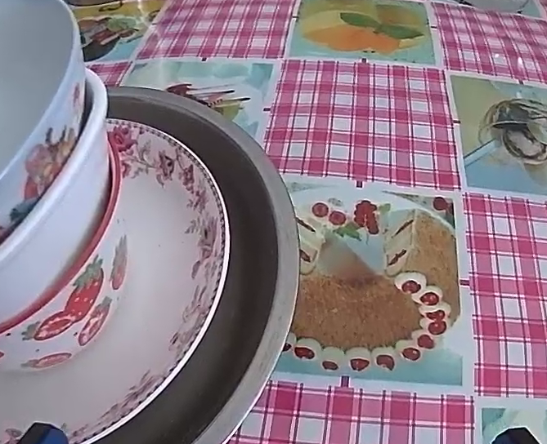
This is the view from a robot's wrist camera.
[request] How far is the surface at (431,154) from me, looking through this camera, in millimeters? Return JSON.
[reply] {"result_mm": 304}
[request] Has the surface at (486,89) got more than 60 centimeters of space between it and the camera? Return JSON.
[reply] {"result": false}
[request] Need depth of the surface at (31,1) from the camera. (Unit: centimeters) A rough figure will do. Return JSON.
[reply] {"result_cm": 15}
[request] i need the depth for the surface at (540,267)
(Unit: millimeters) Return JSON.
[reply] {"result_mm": 249}
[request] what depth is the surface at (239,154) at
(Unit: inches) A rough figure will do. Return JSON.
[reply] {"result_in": 9}
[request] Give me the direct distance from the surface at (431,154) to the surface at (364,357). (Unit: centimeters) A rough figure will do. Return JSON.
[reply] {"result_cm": 14}
